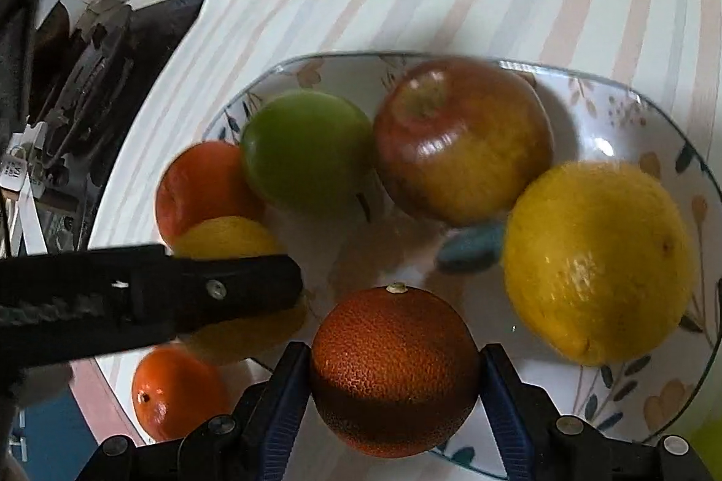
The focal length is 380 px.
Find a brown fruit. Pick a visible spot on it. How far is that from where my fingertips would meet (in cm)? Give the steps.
Where the fingertips would meet: pixel (396, 359), depth ≈ 12.9 cm
Brown fruit: pixel (394, 356), depth ≈ 9.4 cm
Ahead = object depth − fingertip depth = 9.4 − 12.9 = -3.5 cm
Right of the fingertips ≈ -0.1 cm
Down from the fingertips ≈ -1.1 cm
Total distance = √(ahead² + right² + down²) = √((-3.5)² + (-0.1)² + (-1.1)²) = 3.7 cm
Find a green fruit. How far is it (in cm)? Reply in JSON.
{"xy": [305, 146], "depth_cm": 14.5}
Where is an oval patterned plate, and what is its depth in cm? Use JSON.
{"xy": [602, 121], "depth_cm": 13.0}
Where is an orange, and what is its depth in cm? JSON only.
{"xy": [203, 184], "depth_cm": 15.7}
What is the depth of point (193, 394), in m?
0.171
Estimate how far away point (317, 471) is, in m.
0.172
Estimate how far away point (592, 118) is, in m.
0.132
